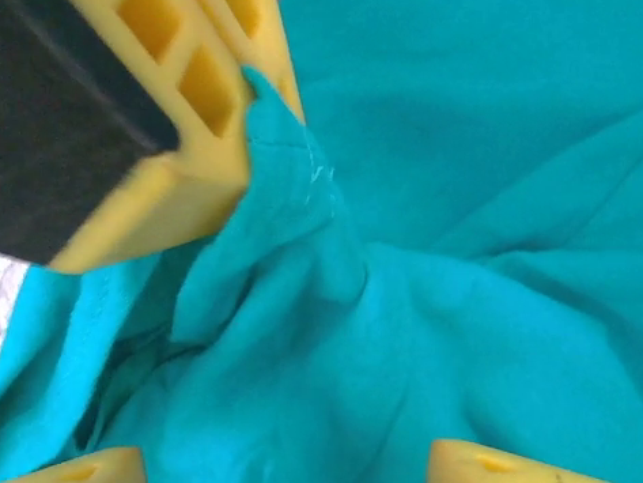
Q1. Give the depth of the spot at pixel x=157, y=234 relative to the camera. Give it in centimetres. Round it. Digits only.
A1. 7

Q2. Which lies at a shorter distance from the camera: the spot at pixel x=604, y=312 or the spot at pixel x=265, y=410?
A2. spot at pixel x=265, y=410

Q3. What depth would a depth sensor at the camera report for the spot at pixel x=413, y=161? Give it in centimetres. Round it. Digits only.
A3. 23

Q4. Depth comparison between the spot at pixel x=299, y=172 and the spot at pixel x=404, y=78: which is farther?
A4. spot at pixel x=404, y=78

Q5. Q: distance between the spot at pixel x=604, y=312 and the spot at pixel x=265, y=410? Give it in centimetres. Round it. Digits only.
A5. 12

Q6. If I drew a straight line from the spot at pixel x=157, y=234 to the spot at pixel x=611, y=49, how long would it be? Give it in centimetres. Round it. Digits only.
A6. 22

